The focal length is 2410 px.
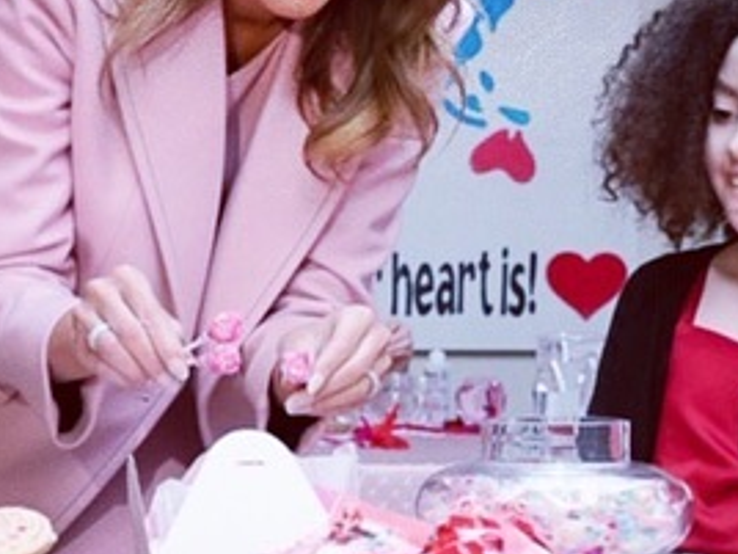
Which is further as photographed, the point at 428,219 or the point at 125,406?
the point at 428,219

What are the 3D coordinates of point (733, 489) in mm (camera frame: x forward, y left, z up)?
(2250, -340, -198)

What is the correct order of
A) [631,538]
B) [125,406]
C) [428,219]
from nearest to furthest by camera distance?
[631,538] < [125,406] < [428,219]

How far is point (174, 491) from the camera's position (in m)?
1.59

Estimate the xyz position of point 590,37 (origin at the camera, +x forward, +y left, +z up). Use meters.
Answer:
(4.94, -0.46, 0.49)

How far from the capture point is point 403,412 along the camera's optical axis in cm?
411

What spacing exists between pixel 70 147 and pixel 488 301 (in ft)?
10.2

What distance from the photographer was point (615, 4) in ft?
16.2

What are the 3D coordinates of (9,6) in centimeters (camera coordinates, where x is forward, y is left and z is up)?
(180, 27, 20)

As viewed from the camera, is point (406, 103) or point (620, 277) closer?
point (406, 103)

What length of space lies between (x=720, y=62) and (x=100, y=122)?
851 mm

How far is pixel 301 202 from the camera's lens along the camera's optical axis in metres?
1.84

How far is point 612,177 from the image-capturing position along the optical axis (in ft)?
8.55

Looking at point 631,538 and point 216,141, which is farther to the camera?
point 216,141

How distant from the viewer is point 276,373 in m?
1.74

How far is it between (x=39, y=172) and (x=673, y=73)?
0.90m

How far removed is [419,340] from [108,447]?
10.2 ft

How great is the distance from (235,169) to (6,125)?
0.19 metres

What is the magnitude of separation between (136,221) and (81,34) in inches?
5.7

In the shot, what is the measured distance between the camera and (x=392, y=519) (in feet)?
4.69

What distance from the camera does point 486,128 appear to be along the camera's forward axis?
491 centimetres

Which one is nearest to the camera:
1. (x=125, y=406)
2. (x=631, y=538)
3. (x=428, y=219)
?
(x=631, y=538)

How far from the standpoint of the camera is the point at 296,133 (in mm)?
1834
